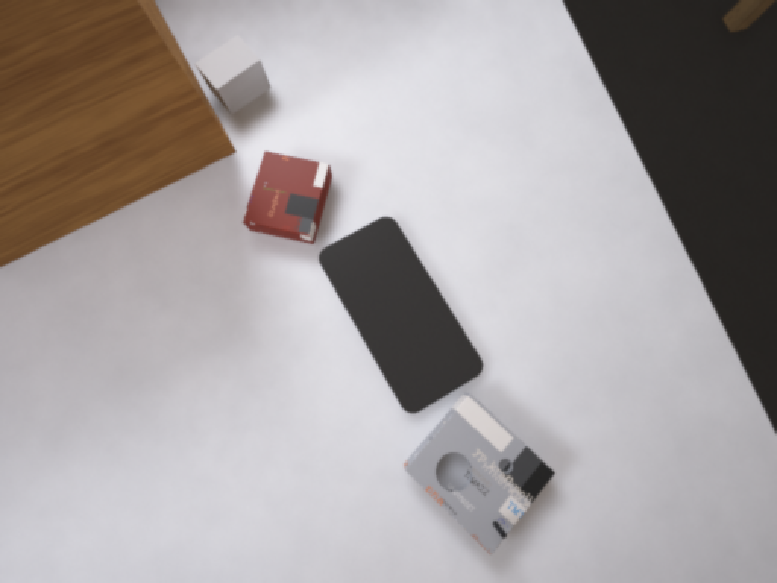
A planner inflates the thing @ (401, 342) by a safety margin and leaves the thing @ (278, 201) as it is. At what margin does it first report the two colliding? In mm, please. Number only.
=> 10
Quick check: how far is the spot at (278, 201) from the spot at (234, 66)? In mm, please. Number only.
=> 129
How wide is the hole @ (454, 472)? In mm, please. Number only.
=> 28
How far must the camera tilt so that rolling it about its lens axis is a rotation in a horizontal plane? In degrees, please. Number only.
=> 12
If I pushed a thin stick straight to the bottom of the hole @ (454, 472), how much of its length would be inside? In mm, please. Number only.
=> 9
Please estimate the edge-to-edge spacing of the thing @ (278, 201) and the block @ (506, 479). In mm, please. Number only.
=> 181
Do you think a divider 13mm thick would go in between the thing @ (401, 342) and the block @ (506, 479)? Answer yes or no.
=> no
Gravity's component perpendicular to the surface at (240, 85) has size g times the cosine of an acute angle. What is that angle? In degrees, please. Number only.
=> 90
